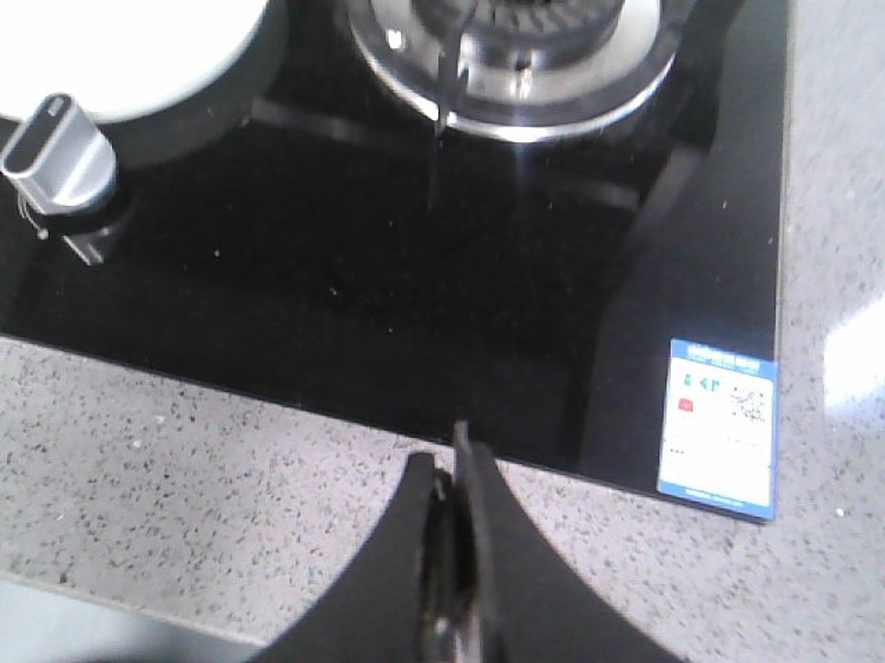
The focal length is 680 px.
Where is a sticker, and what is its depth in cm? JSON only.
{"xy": [719, 423], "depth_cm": 28.3}
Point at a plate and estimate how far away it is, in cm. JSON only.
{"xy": [111, 42], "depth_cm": 33.6}
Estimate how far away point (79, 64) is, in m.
0.33
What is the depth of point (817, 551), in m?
0.27
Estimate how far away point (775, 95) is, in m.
0.36
